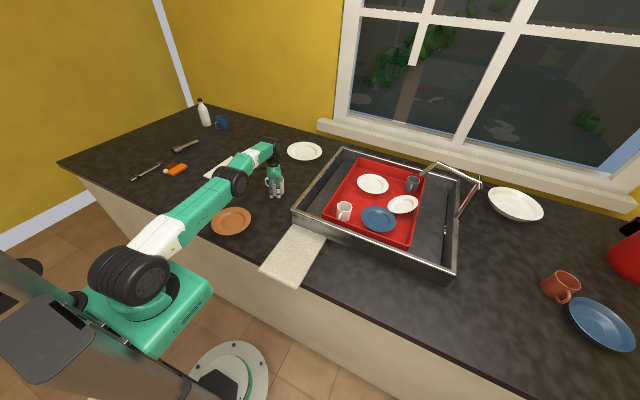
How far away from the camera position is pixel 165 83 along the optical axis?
112.42 inches

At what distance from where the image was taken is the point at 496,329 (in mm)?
816

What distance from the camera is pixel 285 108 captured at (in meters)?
2.138

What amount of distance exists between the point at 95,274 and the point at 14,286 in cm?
13.4

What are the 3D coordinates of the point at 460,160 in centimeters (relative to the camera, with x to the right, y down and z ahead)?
(100.8, -28.3, 165.7)

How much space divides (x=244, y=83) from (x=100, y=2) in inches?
58.39

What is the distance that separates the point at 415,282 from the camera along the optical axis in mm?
930

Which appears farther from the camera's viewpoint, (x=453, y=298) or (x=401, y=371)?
(x=401, y=371)

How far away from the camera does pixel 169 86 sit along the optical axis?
2910mm

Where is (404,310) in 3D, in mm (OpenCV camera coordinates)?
(310, 405, 847)

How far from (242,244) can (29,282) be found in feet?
1.960

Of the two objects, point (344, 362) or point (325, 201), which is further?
point (344, 362)

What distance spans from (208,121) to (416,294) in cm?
179.4

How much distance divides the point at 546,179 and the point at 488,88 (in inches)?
28.40

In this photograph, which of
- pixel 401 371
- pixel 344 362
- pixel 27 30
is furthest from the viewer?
pixel 27 30

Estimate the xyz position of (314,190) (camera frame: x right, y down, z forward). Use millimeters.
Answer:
(-29, -50, 1219)

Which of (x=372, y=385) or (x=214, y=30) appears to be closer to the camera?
(x=372, y=385)

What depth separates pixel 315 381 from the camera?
1398 mm

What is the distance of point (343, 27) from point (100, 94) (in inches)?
98.42

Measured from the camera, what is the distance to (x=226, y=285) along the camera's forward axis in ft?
4.874

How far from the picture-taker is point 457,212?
105.1 cm

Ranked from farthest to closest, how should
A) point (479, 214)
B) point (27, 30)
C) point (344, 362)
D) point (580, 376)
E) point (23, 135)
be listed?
point (23, 135) → point (27, 30) → point (344, 362) → point (479, 214) → point (580, 376)

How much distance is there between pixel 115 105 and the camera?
8.107 ft
